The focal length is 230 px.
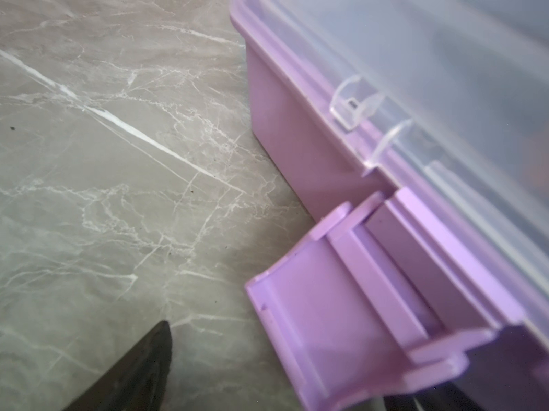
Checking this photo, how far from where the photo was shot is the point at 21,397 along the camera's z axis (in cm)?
9.0

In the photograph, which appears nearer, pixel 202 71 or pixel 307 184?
pixel 307 184

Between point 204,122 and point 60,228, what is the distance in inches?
4.04

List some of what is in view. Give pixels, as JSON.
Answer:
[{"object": "swung-out lilac latch", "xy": [343, 302]}]

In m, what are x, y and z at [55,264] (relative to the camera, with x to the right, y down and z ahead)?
(-0.110, 0.028, 0.115)

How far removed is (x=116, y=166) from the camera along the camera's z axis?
0.474 feet

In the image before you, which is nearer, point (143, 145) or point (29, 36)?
point (143, 145)

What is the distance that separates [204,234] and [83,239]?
6.3 cm

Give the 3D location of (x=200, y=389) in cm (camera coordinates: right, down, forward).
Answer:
(-3.0, 7.0, 9.5)

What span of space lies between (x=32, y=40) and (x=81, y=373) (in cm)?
26.8

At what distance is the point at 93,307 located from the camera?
0.351 feet

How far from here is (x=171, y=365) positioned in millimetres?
98

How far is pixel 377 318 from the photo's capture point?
0.065m

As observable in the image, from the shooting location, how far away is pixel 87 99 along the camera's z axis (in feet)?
0.559

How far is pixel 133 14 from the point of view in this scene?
0.231m

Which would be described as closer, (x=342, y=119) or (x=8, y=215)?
(x=342, y=119)

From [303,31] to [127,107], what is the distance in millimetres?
149

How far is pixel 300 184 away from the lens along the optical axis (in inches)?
5.04
